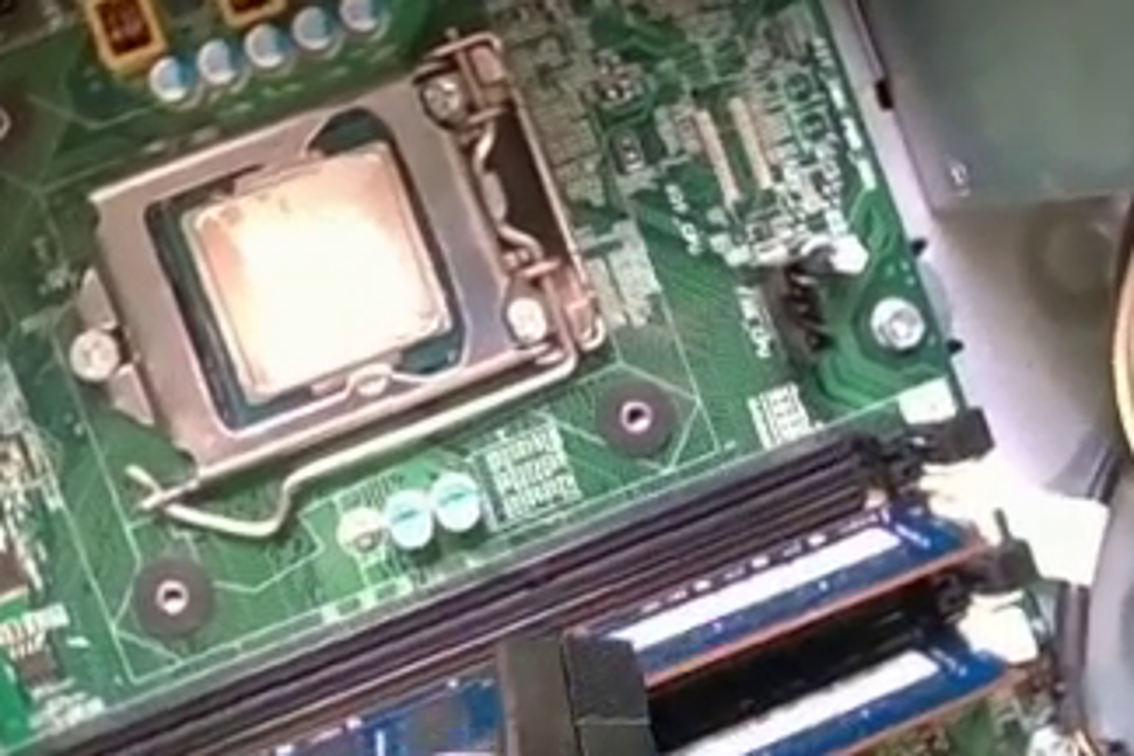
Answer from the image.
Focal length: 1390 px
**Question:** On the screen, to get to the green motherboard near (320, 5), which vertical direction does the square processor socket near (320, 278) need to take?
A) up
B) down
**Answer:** A

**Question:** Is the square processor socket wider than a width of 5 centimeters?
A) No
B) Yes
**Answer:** A

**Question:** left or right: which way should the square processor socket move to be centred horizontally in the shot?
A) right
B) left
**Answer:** A

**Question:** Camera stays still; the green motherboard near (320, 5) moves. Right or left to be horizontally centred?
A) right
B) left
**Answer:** A

